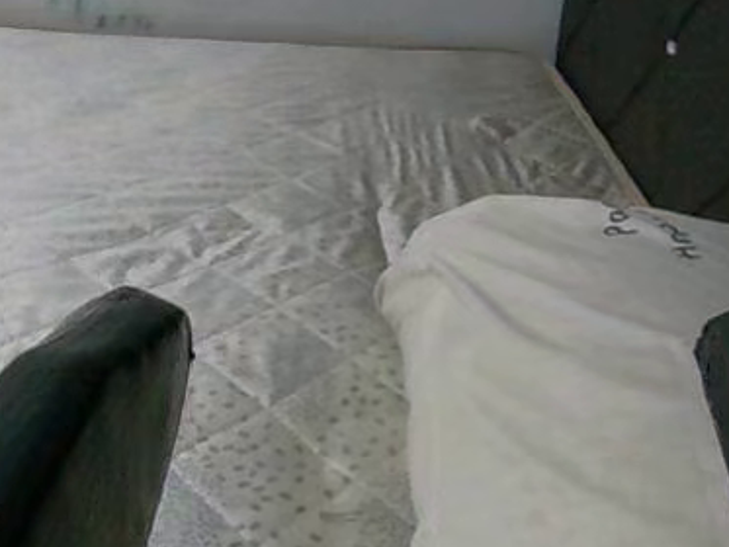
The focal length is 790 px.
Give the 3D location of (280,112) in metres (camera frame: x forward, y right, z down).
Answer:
(1.116, -0.116, -0.225)

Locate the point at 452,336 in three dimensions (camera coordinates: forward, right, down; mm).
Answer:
(544, 61, 44)

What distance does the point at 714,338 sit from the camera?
0.336ft

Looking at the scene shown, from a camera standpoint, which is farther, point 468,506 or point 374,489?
point 374,489

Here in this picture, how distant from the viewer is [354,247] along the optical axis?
850 mm

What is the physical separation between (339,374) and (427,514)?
0.242m

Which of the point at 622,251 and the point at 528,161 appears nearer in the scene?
the point at 622,251

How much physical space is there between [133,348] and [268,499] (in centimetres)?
51.2

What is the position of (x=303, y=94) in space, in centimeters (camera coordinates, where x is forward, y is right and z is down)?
(117.1, -8.8, -26.2)

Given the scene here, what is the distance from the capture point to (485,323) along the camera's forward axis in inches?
20.88

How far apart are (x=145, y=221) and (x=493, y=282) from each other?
444 mm

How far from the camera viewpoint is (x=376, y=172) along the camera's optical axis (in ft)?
3.236

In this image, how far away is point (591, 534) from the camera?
37.9cm

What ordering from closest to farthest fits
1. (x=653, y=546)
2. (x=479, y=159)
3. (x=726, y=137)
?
(x=653, y=546) < (x=726, y=137) < (x=479, y=159)

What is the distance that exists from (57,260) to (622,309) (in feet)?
1.800

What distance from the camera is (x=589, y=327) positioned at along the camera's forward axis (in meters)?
0.499

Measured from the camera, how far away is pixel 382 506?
57.2 cm

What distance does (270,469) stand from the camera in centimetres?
59.1

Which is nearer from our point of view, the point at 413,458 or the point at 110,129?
the point at 413,458

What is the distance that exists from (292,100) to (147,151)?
0.244m

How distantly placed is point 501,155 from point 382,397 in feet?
1.601

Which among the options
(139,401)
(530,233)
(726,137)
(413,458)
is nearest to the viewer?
(139,401)

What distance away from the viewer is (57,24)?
1.356 metres
